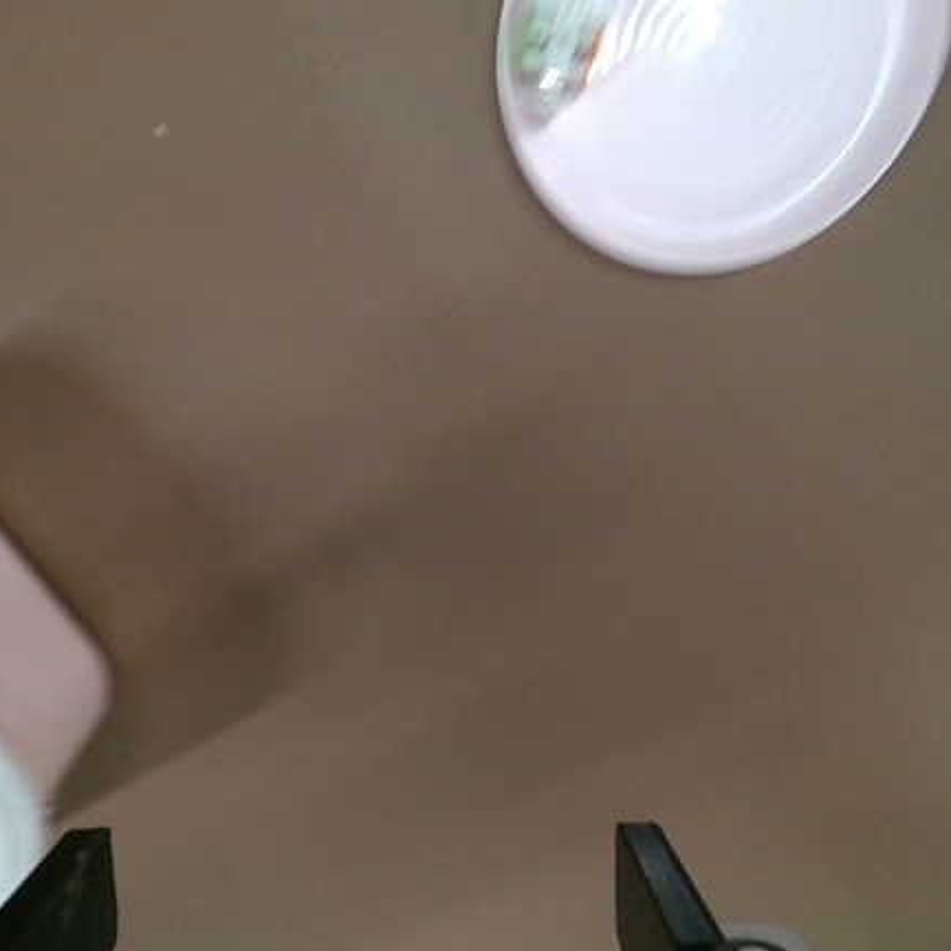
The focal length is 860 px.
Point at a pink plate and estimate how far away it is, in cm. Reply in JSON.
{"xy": [725, 122], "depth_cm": 38.0}
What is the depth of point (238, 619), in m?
0.506
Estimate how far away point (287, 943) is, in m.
0.594
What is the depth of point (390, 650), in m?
0.501
